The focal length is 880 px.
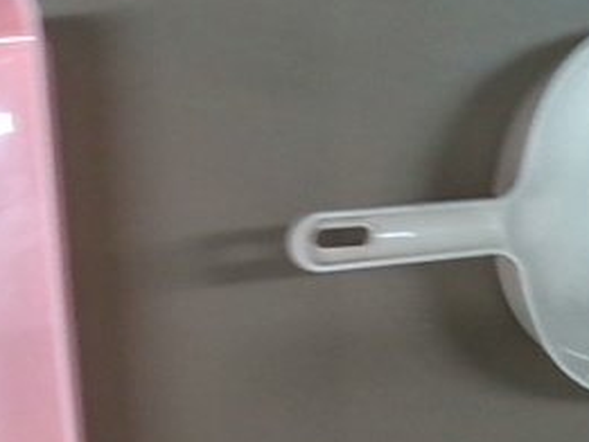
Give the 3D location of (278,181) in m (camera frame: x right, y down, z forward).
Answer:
(-0.011, -0.023, 0.542)

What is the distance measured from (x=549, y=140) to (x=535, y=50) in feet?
0.177

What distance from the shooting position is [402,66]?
549mm

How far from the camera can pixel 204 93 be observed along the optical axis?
21.01 inches

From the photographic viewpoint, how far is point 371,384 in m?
0.557

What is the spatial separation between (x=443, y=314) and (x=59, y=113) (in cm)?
26.6

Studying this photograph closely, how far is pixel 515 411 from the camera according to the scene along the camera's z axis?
570mm

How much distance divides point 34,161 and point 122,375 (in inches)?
5.63

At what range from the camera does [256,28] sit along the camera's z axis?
53.5cm

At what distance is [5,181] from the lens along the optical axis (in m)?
0.518

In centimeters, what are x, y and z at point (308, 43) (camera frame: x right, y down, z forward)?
(0.6, -10.3, 54.0)

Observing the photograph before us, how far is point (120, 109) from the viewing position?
1.730 ft

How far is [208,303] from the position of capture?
0.541 metres

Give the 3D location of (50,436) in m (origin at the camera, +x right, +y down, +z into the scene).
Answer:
(-0.155, 0.136, 0.531)

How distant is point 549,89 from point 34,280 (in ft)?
1.063

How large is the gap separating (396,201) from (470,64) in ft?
0.297

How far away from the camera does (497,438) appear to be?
0.569 meters

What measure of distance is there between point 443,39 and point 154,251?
0.212m
